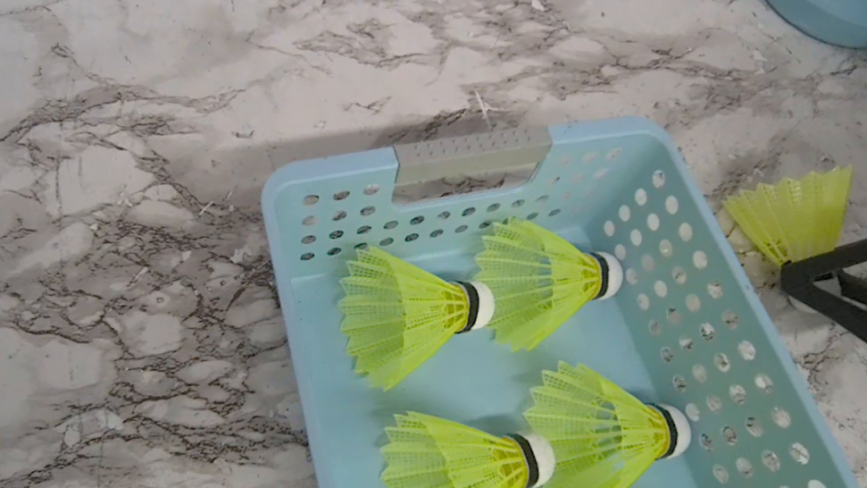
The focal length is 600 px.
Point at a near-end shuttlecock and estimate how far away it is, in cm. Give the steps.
Location: (405, 310)
Endpoints: (386, 389), (426, 272)
Span in the image = √((426 - 386)² + (389 - 272)²) = 124 px
True span ≈ 5.7 cm
Depth = focal length · true span / span in the image = 600 · 5.7 / 124 = 27.6 cm
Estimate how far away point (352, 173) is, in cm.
27.3
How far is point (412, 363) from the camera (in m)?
0.300
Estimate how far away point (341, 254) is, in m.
0.325
